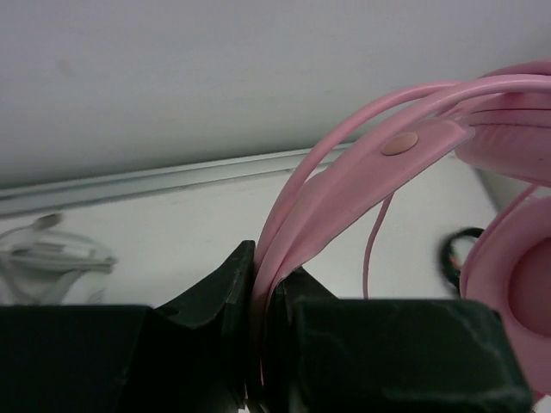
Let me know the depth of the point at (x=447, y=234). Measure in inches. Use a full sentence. The point at (x=447, y=234) is at a depth of 28.5 inches.
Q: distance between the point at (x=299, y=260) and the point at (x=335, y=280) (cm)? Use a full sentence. The segment joining the point at (x=299, y=260) and the point at (x=335, y=280) has a length of 52.5 centimetres.
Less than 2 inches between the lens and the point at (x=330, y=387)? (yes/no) Yes
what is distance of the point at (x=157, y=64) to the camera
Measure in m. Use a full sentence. The z-distance from the camera to the point at (x=157, y=64) is 0.419 metres.
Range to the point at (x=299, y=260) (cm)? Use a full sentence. Looking through the camera, the point at (x=299, y=260) is about 10.1 centimetres away.
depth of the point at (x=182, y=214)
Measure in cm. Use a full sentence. The range from the camera to the point at (x=182, y=214) is 56.6 centimetres.
